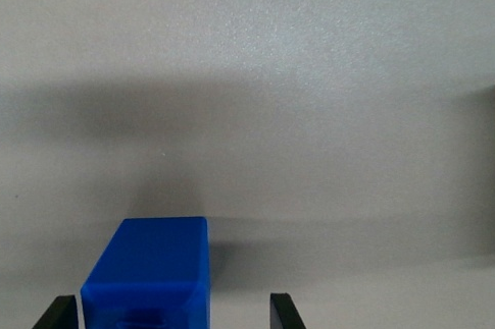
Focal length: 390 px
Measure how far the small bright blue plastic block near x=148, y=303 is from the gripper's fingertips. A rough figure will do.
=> about 2 centimetres
